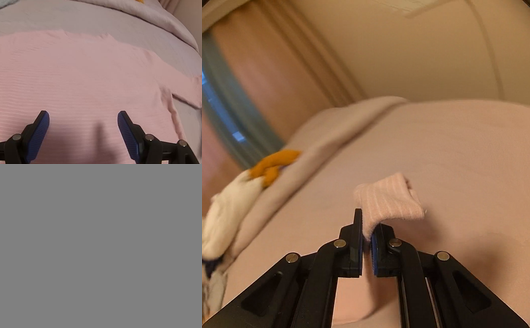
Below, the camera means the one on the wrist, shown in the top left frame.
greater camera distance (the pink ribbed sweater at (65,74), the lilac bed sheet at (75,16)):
the lilac bed sheet
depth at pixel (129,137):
85 millimetres
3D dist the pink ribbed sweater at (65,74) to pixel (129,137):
152 millimetres
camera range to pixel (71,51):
238 millimetres
